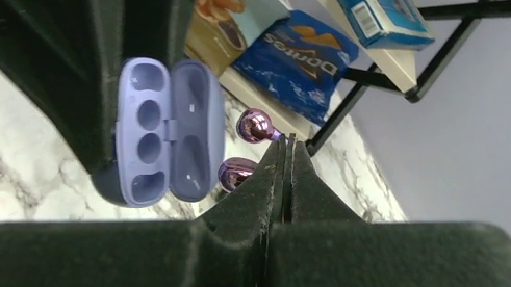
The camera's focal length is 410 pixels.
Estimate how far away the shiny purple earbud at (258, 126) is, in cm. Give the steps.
True span: about 1.2 cm
Opposite edges: (245, 140), (269, 116)
Apparent span = sqrt((269 - 245)^2 + (140 - 116)^2) = 34 px
Depth = focal length * true span / apparent span = 410 * 1.2 / 34 = 14.5 cm
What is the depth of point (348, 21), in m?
0.489
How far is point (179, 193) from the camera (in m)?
0.183
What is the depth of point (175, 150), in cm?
18.4
